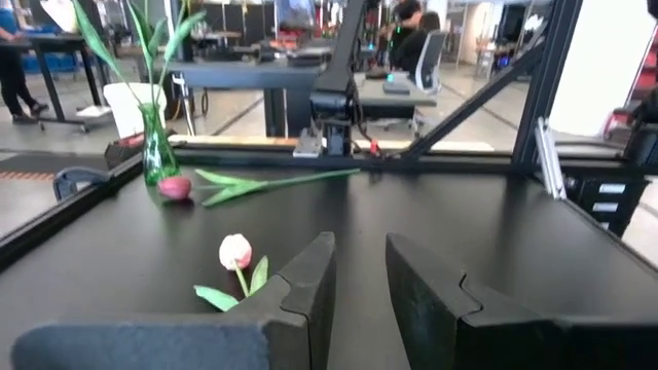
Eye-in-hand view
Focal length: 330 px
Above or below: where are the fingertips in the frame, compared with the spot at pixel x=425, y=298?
above
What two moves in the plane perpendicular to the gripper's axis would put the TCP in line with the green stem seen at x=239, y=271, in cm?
left 10.5 centimetres; down 14.0 centimetres
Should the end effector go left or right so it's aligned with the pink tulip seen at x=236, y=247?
left
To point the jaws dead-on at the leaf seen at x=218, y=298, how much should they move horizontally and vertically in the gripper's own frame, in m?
left 0.117 metres; down 0.148 metres
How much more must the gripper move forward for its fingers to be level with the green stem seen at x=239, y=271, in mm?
191 millimetres
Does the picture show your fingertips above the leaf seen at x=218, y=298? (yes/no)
yes
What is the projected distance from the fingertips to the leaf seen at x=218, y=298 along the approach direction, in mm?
160 millimetres
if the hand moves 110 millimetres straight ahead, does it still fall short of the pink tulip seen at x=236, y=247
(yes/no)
yes
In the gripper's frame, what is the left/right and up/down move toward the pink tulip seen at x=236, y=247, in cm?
left 11.4 centimetres; down 12.8 centimetres
